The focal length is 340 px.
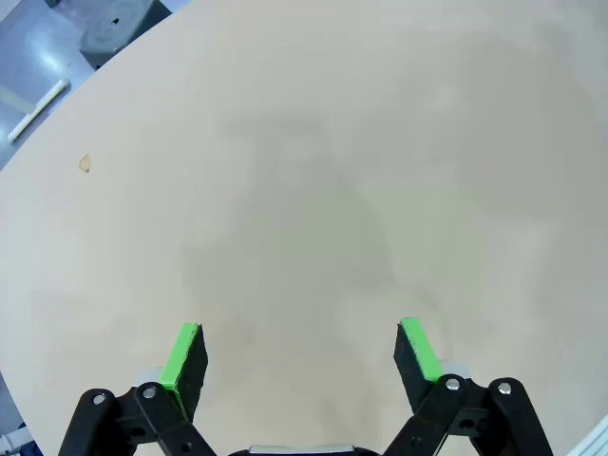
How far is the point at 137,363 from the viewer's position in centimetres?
25.6

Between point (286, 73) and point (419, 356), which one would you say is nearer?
point (419, 356)

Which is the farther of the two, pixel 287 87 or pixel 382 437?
pixel 287 87

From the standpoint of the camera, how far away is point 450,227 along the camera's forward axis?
0.243m

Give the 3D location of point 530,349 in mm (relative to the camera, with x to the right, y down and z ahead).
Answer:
(183, 92, 224)

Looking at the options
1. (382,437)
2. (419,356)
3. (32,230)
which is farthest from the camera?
(32,230)

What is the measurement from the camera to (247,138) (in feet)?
0.882

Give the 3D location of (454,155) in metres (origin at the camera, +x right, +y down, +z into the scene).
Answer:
(0.120, -0.062, 0.249)

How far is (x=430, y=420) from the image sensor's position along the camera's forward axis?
79mm

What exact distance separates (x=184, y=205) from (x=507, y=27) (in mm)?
354

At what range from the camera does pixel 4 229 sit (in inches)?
11.49

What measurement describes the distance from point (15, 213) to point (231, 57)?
29.2 centimetres

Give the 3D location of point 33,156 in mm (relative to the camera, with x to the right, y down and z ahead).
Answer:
(-303, -88, 298)

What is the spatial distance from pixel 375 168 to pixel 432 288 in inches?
3.91

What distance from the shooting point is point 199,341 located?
0.129 meters

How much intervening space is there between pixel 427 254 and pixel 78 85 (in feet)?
5.784

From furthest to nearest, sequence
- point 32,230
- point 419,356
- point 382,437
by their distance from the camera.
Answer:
point 32,230 > point 382,437 > point 419,356

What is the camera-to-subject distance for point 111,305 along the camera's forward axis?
26.5cm

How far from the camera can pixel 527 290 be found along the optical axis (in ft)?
0.756

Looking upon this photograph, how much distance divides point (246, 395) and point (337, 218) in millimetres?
153

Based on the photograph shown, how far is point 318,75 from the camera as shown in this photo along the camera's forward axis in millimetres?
269

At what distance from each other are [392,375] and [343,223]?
0.119 metres

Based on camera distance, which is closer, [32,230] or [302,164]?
[302,164]
